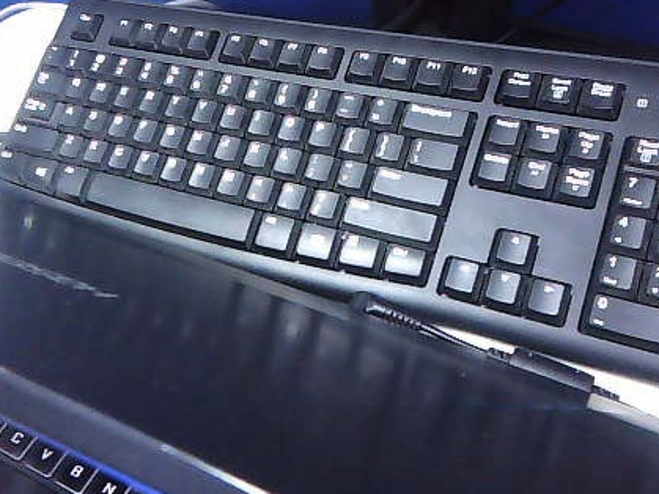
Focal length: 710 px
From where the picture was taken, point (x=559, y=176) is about 34.0 cm away.
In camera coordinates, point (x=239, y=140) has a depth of 39.3 cm.
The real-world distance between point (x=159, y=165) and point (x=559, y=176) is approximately 21.6 cm.
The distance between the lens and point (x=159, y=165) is 40.6 cm.
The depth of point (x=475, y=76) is 36.6 cm.
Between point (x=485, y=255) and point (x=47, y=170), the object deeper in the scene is point (x=47, y=170).
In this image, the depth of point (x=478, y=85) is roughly 36.4 cm.
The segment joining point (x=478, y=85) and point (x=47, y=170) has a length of 25.7 cm.
